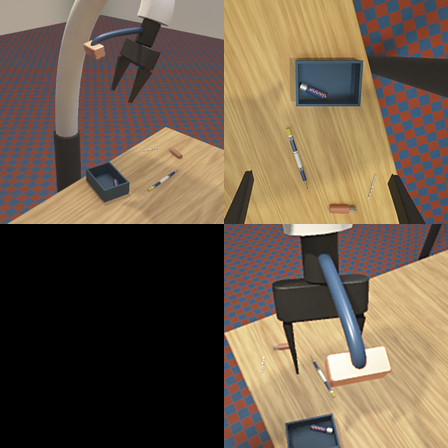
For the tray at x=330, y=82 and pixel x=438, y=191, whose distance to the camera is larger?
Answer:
Pixel x=438, y=191 is the more distant one.
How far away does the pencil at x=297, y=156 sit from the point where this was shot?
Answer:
The pencil at x=297, y=156 sits about 0.416 meters away.
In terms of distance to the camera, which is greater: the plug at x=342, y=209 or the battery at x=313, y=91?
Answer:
The more distant is the plug.
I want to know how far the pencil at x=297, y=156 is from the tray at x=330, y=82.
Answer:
Approximately 0.157 meters.
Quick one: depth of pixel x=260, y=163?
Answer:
The camera is 0.419 meters from pixel x=260, y=163.
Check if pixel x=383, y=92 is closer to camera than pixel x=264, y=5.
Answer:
No
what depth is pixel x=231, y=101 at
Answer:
It's 0.379 meters away.
